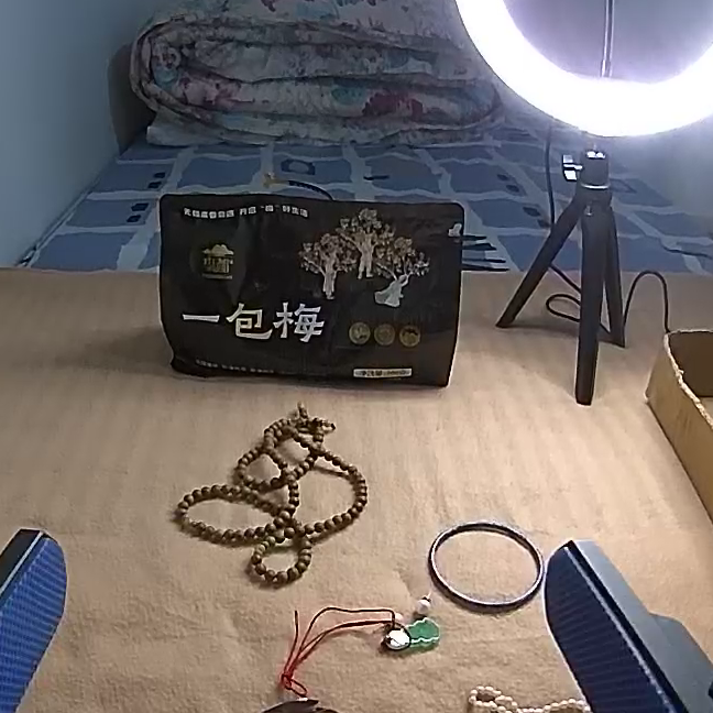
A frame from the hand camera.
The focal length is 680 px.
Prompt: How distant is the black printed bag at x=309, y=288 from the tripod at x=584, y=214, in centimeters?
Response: That's roughly 23.6 cm.

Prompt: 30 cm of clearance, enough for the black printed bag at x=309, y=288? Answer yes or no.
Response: Yes

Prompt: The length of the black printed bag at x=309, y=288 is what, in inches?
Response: Best guess, 9.2 in.

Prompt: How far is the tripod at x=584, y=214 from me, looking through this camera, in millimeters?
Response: Roughly 515 mm from the viewpoint.

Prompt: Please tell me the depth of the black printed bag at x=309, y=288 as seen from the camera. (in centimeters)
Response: That's 52.5 cm.

